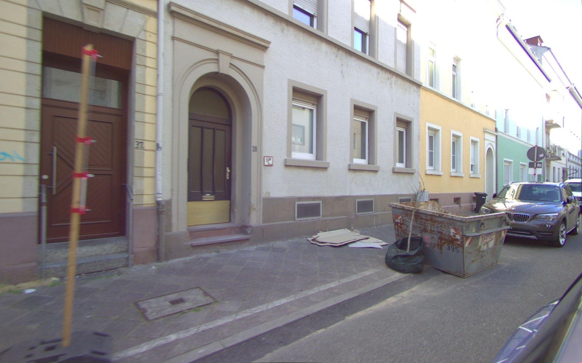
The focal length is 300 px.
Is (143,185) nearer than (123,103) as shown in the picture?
Yes

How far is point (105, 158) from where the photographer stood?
5093 millimetres

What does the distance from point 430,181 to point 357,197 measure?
4711mm

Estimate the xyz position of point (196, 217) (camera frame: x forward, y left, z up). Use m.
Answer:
(5.98, 1.79, -0.75)

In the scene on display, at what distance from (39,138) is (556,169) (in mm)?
38236

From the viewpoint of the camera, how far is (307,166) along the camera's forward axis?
7.24m

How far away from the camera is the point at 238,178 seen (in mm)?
6399

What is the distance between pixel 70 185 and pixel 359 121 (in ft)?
25.8

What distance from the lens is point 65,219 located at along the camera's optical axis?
471 centimetres

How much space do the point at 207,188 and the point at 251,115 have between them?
1.70 m

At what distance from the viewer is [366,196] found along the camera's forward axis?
8768 mm

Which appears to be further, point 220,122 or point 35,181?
point 220,122

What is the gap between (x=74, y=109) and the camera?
4.79 metres

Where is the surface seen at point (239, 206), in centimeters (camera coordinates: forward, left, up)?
(642, 101, -58)

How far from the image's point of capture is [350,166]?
829cm

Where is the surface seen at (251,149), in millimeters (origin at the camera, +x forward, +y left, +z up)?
(6223, 746, 573)

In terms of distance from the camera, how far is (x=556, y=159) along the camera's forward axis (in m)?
28.8

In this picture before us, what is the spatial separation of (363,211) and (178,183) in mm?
5348

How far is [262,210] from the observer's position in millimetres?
6307

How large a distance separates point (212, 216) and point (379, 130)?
18.9 feet

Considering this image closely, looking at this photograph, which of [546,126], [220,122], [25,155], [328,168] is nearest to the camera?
[25,155]

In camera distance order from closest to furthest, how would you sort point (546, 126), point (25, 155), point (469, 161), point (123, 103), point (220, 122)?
point (25, 155) < point (123, 103) < point (220, 122) < point (469, 161) < point (546, 126)

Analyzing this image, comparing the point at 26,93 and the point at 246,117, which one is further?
the point at 246,117
